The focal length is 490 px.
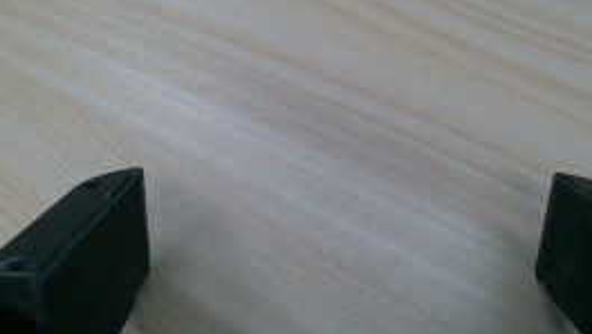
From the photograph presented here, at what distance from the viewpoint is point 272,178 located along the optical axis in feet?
0.37

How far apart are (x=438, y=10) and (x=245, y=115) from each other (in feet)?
0.21

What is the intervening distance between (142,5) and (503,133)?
103 millimetres

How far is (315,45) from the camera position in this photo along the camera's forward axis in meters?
0.13

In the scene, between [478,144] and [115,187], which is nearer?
[115,187]

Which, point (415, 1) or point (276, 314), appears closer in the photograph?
point (276, 314)

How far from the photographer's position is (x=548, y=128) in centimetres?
11.8

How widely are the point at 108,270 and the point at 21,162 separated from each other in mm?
60

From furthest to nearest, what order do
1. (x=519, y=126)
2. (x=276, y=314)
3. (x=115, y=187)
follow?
(x=519, y=126)
(x=276, y=314)
(x=115, y=187)

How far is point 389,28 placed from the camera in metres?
0.13

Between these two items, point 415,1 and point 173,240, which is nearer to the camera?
point 173,240

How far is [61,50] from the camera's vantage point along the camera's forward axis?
130 millimetres

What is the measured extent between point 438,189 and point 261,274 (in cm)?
4.4

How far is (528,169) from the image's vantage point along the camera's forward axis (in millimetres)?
113

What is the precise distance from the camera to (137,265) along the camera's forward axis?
0.09m

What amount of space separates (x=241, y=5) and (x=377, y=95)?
0.157ft

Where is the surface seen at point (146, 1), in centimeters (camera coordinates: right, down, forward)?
(-4.3, -4.8, 13.9)

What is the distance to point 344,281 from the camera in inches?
3.99

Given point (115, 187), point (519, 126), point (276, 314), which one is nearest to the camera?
point (115, 187)

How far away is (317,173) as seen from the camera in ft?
0.37

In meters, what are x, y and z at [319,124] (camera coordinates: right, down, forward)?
(0.006, -0.010, 0.119)

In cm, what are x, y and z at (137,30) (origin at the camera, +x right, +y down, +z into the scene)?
(-4.4, -3.8, 13.3)
